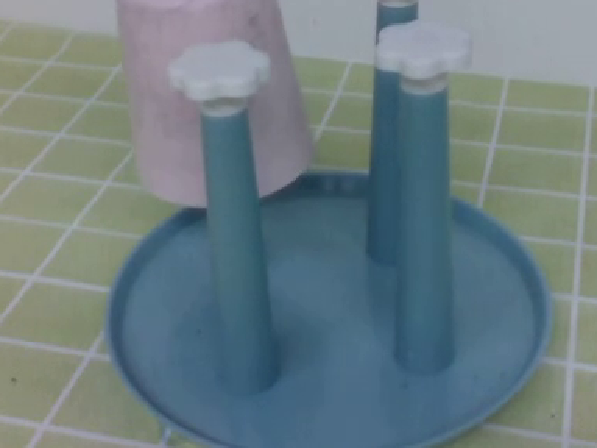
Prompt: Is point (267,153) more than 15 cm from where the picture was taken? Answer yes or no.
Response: yes

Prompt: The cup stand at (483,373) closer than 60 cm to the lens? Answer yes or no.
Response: yes

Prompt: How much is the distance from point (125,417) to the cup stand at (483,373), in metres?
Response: 0.148 m

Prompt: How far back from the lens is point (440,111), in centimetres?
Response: 32.1 cm

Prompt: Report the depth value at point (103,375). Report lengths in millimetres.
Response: 404 mm

